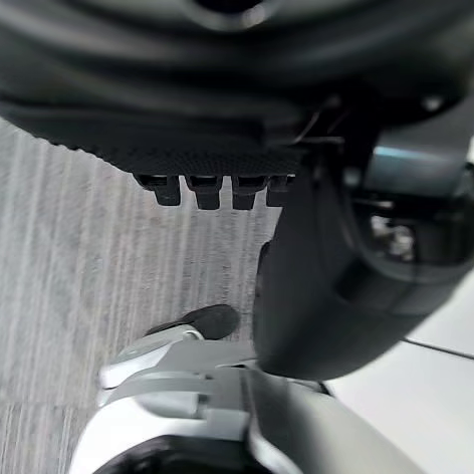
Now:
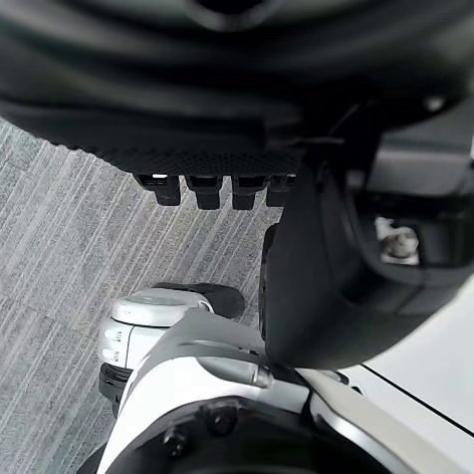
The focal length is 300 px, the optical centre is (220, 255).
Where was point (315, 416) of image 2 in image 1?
moved
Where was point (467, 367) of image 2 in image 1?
hidden
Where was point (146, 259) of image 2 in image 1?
[128, 313]
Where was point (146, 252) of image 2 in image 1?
[125, 306]
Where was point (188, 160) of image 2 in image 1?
on the gripper
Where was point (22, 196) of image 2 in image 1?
out of view
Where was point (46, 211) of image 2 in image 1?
[21, 306]
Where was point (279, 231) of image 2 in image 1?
on the gripper
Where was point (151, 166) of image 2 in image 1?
on the gripper
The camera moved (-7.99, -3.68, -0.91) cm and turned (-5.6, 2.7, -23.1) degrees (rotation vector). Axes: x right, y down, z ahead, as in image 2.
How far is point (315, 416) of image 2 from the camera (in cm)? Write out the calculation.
In image 1: it moved, so can't triangulate
Depth by eye ~ 8.1 cm
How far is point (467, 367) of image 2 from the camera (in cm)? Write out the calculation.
In image 1: hidden, so can't triangulate
Depth by eye ~ 29.3 cm
